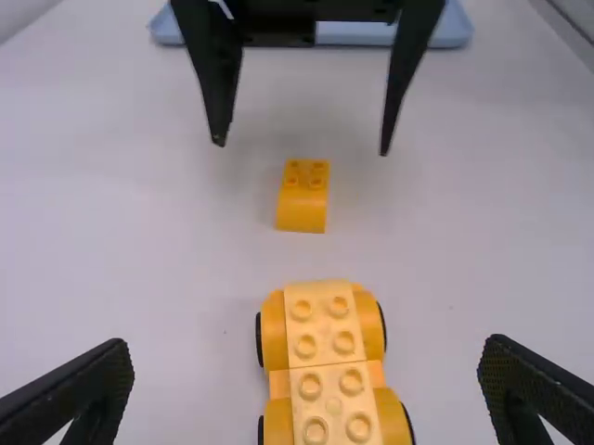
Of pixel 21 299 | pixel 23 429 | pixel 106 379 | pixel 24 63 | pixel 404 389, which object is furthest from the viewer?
pixel 24 63

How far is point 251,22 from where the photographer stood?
222mm

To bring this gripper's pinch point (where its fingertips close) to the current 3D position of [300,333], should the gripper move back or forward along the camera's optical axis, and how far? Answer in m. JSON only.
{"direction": "forward", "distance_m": 0.060}

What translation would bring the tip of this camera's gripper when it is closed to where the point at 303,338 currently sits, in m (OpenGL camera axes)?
(-0.001, -0.013, -0.059)

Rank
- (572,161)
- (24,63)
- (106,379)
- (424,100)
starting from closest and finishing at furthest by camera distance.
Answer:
(106,379) < (572,161) < (424,100) < (24,63)

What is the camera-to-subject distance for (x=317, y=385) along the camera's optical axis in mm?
142

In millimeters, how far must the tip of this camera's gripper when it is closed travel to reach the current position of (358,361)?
61

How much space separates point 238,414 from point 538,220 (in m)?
0.226

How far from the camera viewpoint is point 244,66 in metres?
0.392

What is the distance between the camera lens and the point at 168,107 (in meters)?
0.342

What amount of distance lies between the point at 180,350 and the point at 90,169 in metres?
0.181

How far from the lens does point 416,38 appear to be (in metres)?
0.172

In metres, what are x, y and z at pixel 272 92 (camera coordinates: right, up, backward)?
(-0.032, 0.132, -0.357)

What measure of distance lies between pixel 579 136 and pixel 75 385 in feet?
1.246

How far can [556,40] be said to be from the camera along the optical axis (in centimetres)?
42.4

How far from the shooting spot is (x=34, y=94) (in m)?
0.364

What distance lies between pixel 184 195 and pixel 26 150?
157mm

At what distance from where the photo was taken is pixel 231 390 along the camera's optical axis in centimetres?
17.8

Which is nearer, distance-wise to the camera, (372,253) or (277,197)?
(372,253)

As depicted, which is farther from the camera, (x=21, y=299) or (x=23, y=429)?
(x=21, y=299)

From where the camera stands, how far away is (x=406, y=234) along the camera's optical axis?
0.240 metres

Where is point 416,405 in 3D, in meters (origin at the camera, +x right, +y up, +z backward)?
(0.053, -0.086, -0.173)

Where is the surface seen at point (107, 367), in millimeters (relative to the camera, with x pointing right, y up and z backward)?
(-46, -33, -83)

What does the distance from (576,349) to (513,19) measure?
0.453 metres

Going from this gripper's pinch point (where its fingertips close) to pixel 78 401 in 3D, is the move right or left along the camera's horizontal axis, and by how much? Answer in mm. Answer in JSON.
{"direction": "left", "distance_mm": 47}

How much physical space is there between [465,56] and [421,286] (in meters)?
0.313

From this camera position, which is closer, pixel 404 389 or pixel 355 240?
pixel 404 389
